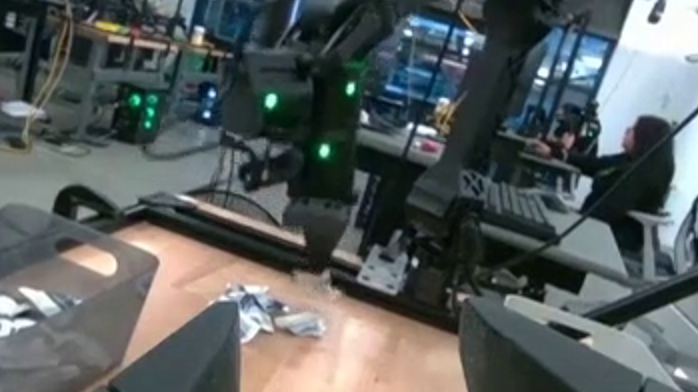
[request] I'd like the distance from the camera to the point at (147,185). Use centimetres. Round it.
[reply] I'd estimate 405 cm.
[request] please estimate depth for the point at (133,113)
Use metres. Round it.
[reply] Somewhere near 4.96 m.
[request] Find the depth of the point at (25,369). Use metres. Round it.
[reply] Roughly 0.33 m.
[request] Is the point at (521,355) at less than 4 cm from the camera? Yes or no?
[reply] no
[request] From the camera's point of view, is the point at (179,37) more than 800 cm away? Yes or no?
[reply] no
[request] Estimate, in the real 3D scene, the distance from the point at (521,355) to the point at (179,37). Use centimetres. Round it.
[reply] I'd say 523 cm.
